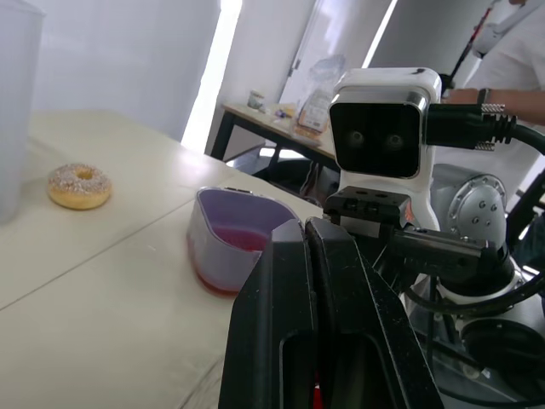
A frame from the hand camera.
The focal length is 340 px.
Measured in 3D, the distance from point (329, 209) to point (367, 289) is 0.10 m.
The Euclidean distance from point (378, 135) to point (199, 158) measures 0.65 m.
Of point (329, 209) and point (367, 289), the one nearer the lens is point (367, 289).
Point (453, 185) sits 0.24 m from the camera.
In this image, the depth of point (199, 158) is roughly 0.76 m.
